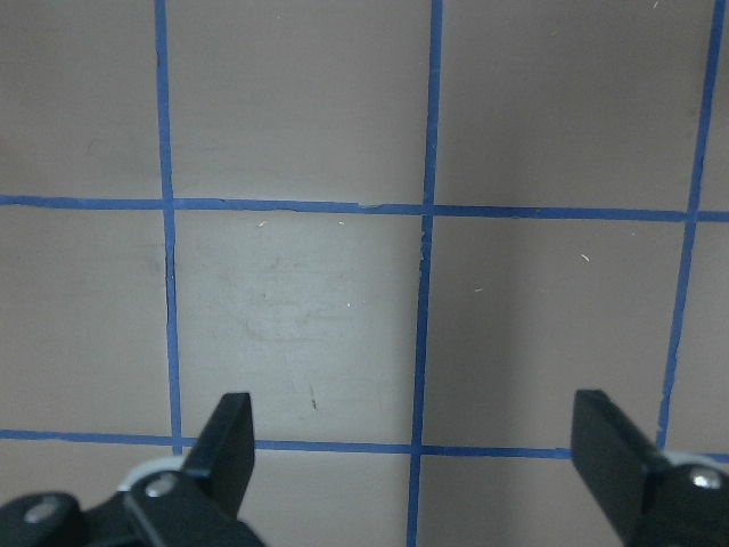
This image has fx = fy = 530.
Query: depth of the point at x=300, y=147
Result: That's 48.0 cm.
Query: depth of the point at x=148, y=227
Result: That's 49.3 cm.
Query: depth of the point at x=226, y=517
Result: That's 8.7 cm.
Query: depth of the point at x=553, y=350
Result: That's 50.2 cm.
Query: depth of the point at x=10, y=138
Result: That's 48.3 cm.
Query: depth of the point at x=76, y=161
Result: That's 48.5 cm.
